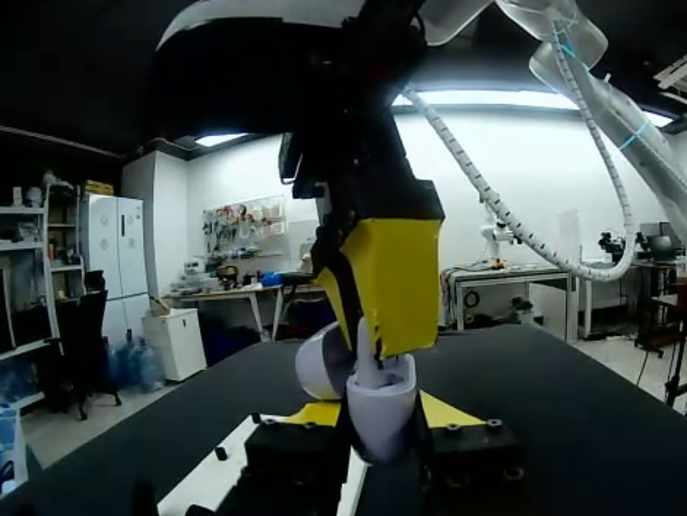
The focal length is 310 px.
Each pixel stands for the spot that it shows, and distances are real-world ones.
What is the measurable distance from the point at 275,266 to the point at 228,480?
3.183m

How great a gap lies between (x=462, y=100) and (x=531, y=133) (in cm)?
89.7

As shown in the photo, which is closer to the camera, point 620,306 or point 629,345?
point 629,345

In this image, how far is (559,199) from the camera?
8.685 ft

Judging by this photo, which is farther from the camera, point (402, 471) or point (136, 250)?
point (136, 250)

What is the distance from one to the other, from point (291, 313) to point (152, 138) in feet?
9.254

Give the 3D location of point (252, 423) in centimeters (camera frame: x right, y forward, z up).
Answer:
(-11.4, 31.7, -19.1)

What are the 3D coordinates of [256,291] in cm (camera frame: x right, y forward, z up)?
(-81.0, 277.4, -30.0)

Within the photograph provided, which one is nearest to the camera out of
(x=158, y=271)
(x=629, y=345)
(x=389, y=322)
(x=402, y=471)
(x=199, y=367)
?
(x=389, y=322)

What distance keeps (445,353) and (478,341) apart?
3.71 inches

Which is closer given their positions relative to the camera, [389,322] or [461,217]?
[389,322]

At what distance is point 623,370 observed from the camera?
1.394m

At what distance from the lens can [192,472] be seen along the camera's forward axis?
8.35 inches

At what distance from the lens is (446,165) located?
116.22 inches

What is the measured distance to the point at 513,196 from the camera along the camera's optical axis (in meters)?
2.776

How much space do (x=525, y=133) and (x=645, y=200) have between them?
1.790 metres

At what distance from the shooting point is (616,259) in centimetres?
202.2

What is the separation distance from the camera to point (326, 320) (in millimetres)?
2760

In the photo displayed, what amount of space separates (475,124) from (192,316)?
136.42 inches

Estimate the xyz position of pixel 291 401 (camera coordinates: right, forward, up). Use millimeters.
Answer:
(-77, 391, -195)

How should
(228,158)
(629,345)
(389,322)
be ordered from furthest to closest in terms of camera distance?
(228,158) > (629,345) > (389,322)

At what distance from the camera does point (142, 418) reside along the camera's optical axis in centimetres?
32.9

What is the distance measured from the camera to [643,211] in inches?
91.37
